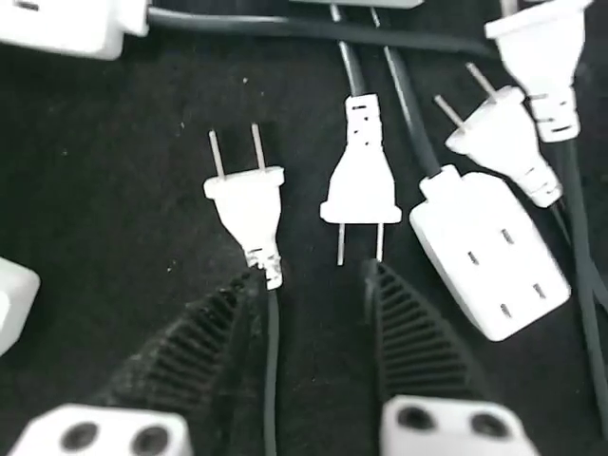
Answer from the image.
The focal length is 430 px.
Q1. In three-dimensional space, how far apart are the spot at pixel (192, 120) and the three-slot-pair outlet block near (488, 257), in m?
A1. Approximately 0.101 metres

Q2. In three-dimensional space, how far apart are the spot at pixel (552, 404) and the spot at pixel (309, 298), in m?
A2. Approximately 0.108 metres

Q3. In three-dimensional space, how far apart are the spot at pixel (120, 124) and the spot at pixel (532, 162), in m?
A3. Approximately 0.126 metres

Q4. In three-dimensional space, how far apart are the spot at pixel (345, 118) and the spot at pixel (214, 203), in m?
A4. Approximately 0.050 metres

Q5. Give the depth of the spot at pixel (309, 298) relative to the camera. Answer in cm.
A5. Approximately 15.3 centimetres

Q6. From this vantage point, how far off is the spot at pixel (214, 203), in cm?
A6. Approximately 14.1 centimetres

